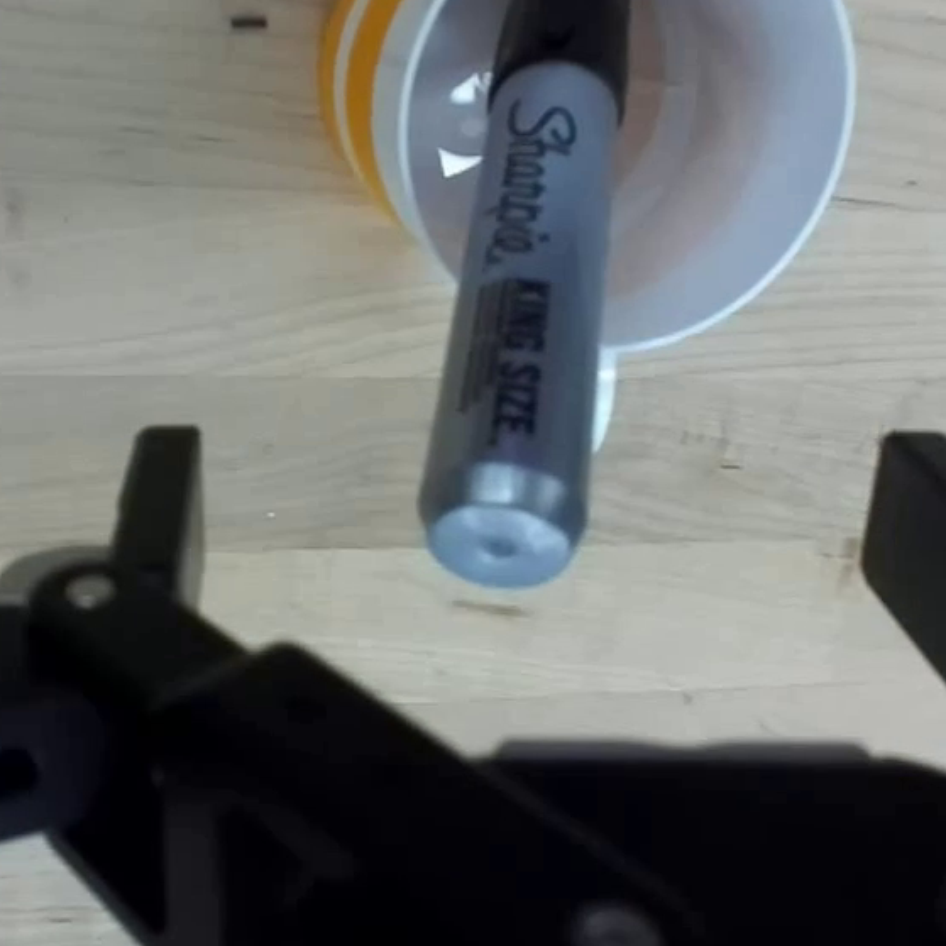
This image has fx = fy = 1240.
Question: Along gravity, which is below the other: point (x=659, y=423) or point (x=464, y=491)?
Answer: It's point (x=659, y=423).

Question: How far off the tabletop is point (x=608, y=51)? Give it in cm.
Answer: It's 6 centimeters up.

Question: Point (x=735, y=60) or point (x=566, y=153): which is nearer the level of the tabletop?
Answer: Point (x=735, y=60) is lower.

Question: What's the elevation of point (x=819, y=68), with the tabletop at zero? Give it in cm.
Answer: It's 8 centimeters up.

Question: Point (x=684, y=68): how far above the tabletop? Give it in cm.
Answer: Its height is 4 centimeters.

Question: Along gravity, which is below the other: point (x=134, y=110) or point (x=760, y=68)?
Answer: Point (x=134, y=110) is lower.

